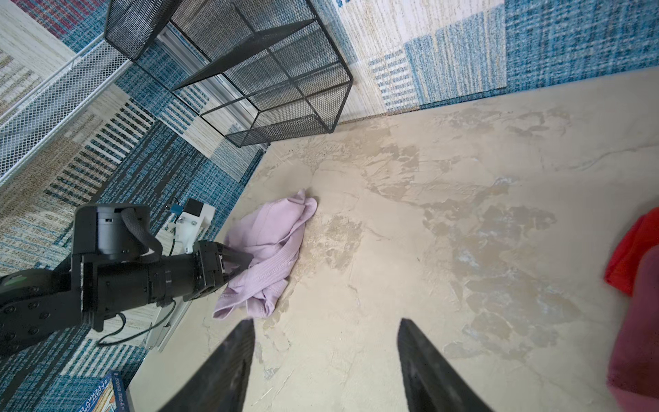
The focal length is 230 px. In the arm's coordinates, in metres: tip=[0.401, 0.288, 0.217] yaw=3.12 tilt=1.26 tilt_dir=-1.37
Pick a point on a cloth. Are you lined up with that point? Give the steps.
Cloth: at (268, 233)
Where the gripper would land if it went straight down: (438, 383)
Error right in the image ≈ -0.227 m
Error up in the image ≈ 0.222 m
Image right, in the arm's axes = (cos(yaw), sin(yaw)) = (cos(3.12), sin(3.12)) = (-1.000, 0.022)
Image up, in the arm's axes = (-sin(yaw), cos(yaw)) = (-0.022, -1.000)
Move = error right × image right + error up × image up = -0.227 × (-1.000, 0.022) + 0.222 × (-0.022, -1.000) = (0.222, -0.227) m
New position = tip + move = (0.401, 0.288) + (0.222, -0.227) = (0.623, 0.061) m
Length of the move = √(0.222² + (-0.227)²) = 0.318 m
Lined up (within 0.02 m)? 0.318 ≥ 0.02, so no
